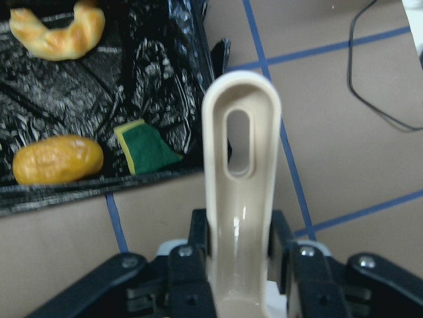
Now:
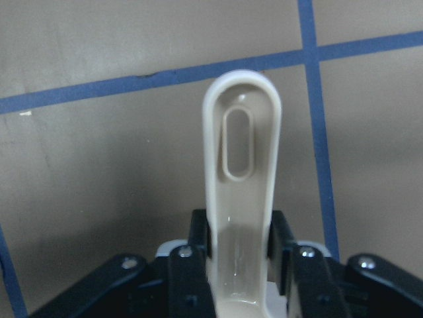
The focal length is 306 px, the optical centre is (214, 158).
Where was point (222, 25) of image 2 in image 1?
hidden
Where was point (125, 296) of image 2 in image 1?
on the gripper
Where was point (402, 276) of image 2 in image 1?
on the gripper
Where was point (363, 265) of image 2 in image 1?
on the gripper
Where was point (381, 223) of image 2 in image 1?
out of view
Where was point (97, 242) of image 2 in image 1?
out of view
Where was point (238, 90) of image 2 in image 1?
moved
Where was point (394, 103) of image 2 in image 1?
hidden
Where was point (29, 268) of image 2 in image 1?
out of view
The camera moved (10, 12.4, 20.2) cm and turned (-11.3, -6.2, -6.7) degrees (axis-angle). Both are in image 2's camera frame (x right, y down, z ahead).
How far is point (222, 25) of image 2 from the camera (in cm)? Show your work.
Same point in image 1: hidden, so can't triangulate
Depth ≈ 20.1 cm
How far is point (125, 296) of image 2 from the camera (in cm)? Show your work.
Same point in image 1: it moves with the camera, so can't triangulate
Depth ≈ 9.7 cm
